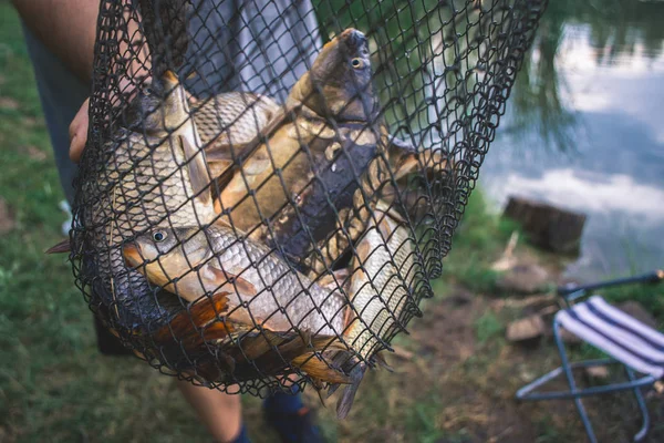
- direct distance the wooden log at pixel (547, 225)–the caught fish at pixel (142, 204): 2.4 m
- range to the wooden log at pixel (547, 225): 2.9 m
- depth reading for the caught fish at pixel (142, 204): 0.7 m
